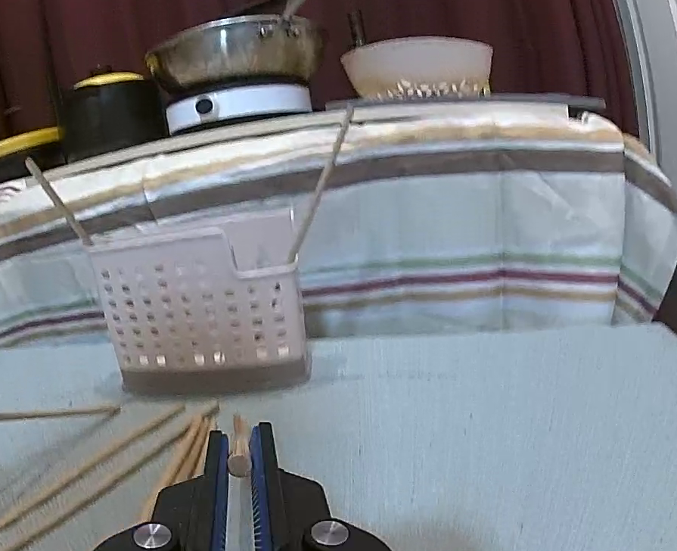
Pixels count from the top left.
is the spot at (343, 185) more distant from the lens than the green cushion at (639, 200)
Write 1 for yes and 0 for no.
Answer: No green cushion in view, so I can't say.
Give a pixel on the basket, and its distance along the optical axis in millimetres.
Answer: (203, 303), 374 millimetres
Which one is deeper in the image, the spot at (474, 58) or the spot at (450, 30)? Answer in a sentence.
Answer: The spot at (450, 30) is more distant.
